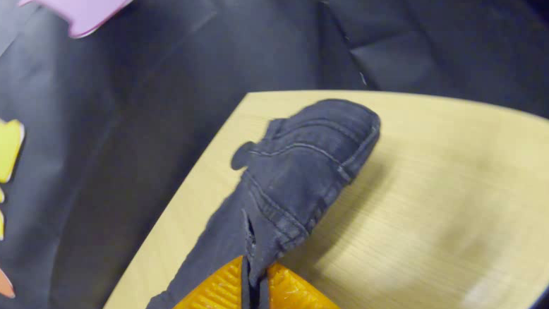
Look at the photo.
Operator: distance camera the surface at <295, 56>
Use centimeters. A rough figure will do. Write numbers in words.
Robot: fifty-five centimetres
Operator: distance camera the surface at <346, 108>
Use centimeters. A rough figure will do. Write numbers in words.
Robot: fourteen centimetres
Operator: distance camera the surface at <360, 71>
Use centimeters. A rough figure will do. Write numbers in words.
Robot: seventy-three centimetres
